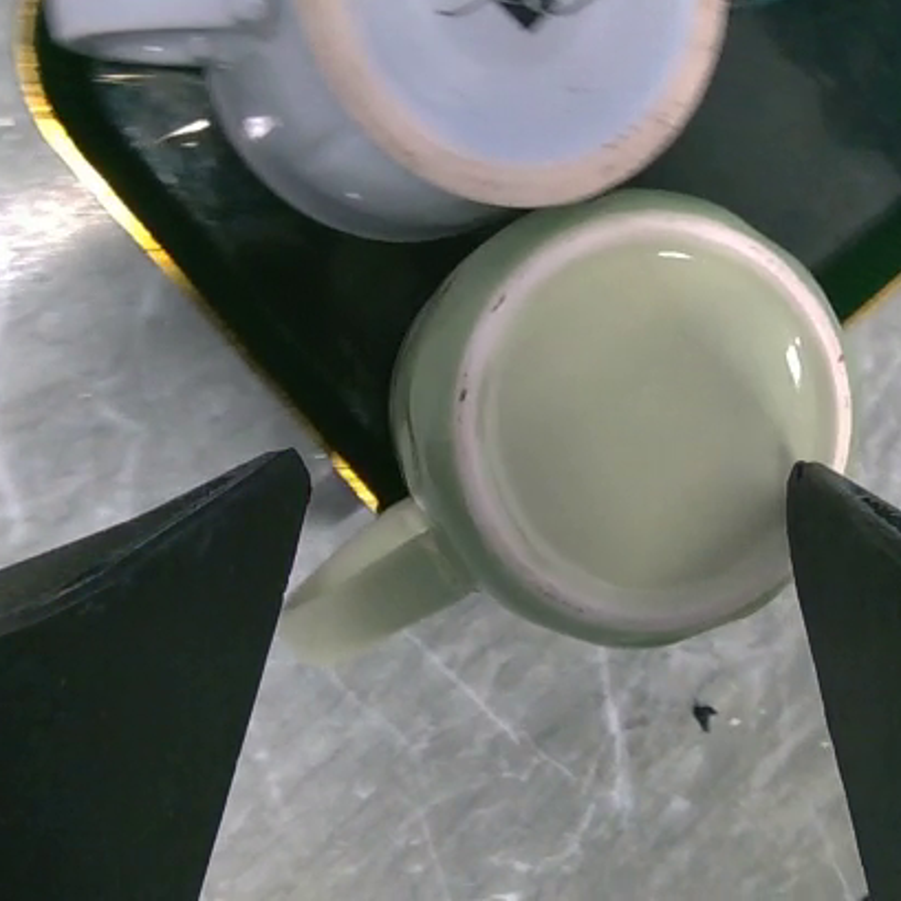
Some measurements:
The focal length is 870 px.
(1) Nudge the white mug at (450,36) a little leftward in the picture: are the pale green mug at (615,382) and the white mug at (450,36) then further apart or closer together?
Solution: further apart
(2) Swinging the camera right or left would put the tray at (880,102) closer to the centre of view. Which is it?
Solution: right
(3) If the white mug at (450,36) were exchanged with the pale green mug at (615,382), would the white mug at (450,36) have to travel leftward in the camera's view?
Solution: no
